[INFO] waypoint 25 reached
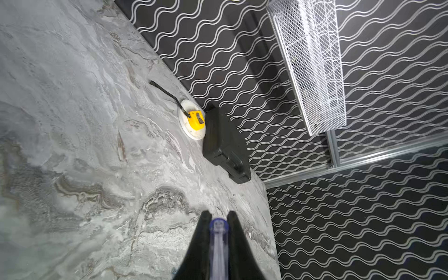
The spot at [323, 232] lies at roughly 717 mm from the camera.
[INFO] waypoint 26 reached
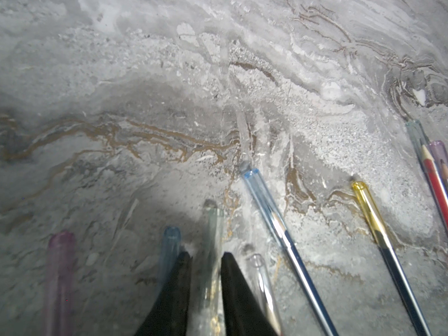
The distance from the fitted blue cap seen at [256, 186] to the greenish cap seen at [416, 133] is 183 mm.
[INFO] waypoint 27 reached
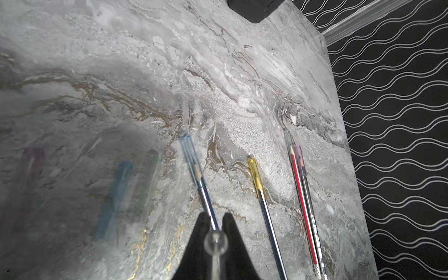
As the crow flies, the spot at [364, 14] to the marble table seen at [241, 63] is 548 mm.
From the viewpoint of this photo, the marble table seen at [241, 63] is 237 mm away.
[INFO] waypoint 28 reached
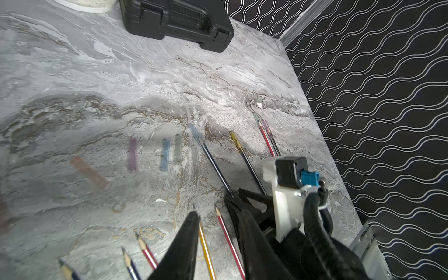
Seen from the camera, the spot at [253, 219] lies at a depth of 84 mm.
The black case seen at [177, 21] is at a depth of 307 mm.
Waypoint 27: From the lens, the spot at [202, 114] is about 178 mm away.
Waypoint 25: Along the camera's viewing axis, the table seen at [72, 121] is 220 mm out.
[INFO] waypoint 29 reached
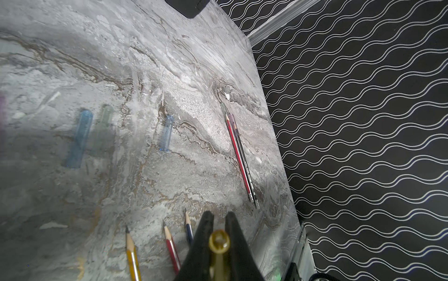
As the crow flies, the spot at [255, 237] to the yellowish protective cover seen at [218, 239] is 281 mm.
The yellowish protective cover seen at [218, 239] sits 72 mm from the camera.
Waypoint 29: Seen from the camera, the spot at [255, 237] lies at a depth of 304 mm.
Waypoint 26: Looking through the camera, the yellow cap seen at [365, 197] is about 149 mm away.
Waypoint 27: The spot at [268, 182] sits 230 mm from the camera.
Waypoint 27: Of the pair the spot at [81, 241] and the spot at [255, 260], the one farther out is the spot at [255, 260].
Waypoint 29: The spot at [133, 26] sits 209 mm from the camera.
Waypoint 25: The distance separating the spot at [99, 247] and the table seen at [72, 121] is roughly 162 mm.
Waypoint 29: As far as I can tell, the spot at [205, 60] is 334 mm from the camera.
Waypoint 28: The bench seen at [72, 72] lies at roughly 219 mm from the camera.
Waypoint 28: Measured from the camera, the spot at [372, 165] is 494 mm away.
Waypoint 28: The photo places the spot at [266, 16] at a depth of 598 mm.
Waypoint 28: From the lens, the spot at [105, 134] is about 214 mm away.
